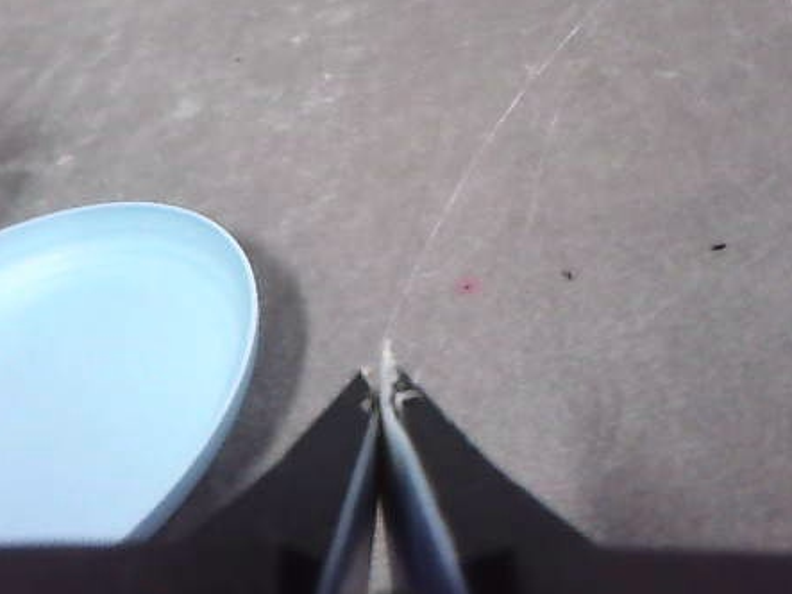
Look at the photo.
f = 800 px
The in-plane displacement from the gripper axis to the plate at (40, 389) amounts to 13 cm to the left and 9 cm down.
